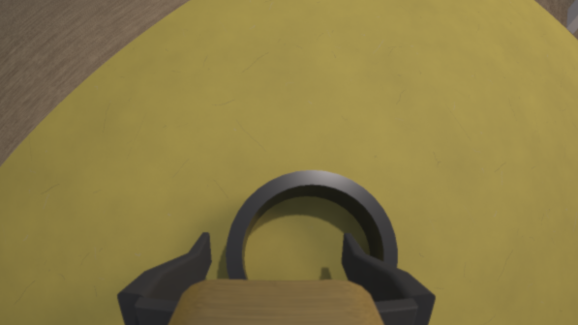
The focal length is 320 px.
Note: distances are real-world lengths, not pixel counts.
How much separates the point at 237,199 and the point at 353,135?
0.089m

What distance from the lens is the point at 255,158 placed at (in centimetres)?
20.6

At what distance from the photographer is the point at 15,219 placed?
6.84 inches

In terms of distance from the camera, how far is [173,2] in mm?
1483

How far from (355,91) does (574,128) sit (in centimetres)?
25.5

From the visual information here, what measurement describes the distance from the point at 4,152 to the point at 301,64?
5.245 feet

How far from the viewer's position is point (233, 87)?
0.226 meters

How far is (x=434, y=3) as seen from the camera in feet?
0.943

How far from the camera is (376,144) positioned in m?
0.217

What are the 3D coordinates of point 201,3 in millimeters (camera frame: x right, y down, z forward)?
(-78, -144, 259)

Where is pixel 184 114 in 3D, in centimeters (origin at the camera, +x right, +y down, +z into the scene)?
(-7.3, -3.3, 21.4)

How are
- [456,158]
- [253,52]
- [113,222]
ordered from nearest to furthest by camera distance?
1. [113,222]
2. [456,158]
3. [253,52]

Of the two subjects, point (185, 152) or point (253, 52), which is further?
point (253, 52)

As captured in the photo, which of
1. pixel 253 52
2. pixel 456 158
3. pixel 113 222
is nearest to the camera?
pixel 113 222

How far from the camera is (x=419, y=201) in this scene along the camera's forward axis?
20.3cm

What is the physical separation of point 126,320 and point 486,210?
232mm

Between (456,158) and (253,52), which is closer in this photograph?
(456,158)

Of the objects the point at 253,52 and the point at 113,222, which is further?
the point at 253,52

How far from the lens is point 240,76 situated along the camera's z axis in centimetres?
23.0

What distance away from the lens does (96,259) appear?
172 mm

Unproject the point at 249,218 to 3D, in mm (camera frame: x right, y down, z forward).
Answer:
(-21, 29, 167)

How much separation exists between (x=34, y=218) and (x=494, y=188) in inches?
13.37

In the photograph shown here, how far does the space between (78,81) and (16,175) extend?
138.6cm
